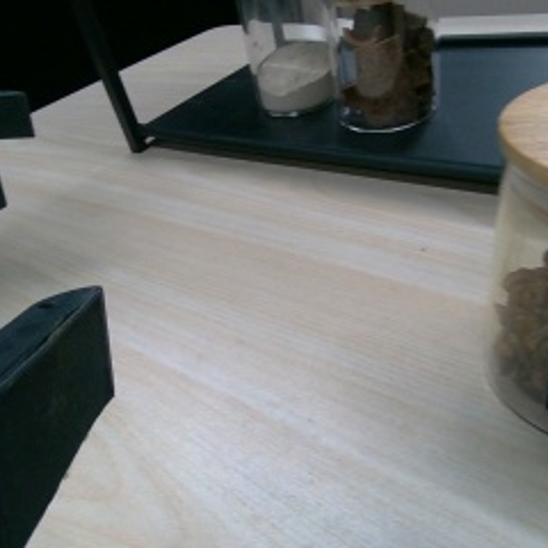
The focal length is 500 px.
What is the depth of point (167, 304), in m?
0.225
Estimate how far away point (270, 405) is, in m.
0.172
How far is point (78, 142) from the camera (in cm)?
41.7
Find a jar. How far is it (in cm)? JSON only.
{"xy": [382, 35], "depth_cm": 26.6}
